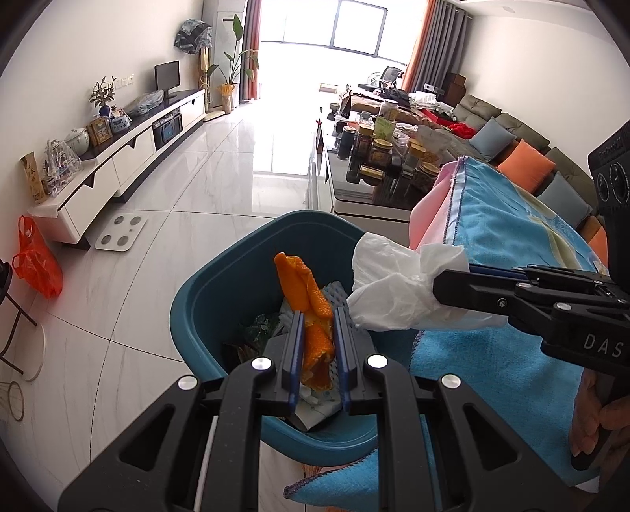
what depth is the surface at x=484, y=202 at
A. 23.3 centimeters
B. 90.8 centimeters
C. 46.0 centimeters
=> A
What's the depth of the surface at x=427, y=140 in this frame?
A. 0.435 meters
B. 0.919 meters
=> B
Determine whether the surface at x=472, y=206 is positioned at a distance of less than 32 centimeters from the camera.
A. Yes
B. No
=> A
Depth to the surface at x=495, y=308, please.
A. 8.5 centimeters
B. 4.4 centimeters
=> A
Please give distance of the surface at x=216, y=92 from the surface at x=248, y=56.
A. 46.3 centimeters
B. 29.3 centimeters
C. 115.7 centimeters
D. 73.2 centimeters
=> D
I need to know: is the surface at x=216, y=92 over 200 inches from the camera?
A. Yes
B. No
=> B
